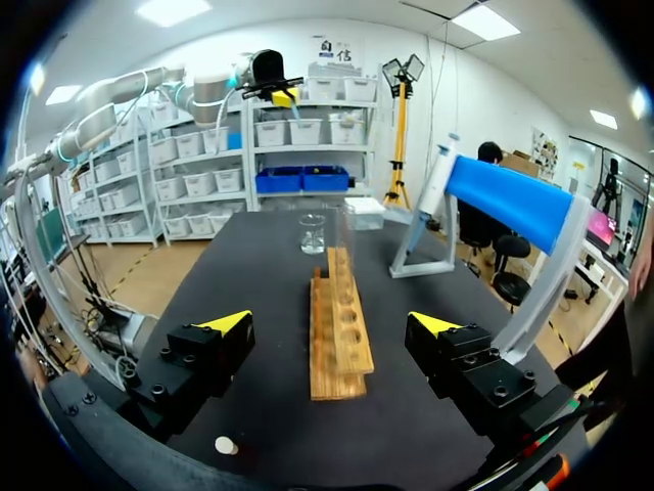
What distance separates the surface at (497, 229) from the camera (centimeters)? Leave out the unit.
137.4
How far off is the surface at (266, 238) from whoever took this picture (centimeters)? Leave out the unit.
60.5
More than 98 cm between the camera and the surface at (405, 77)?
yes
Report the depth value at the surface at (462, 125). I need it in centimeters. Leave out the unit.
219.6
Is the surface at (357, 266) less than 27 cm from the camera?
no
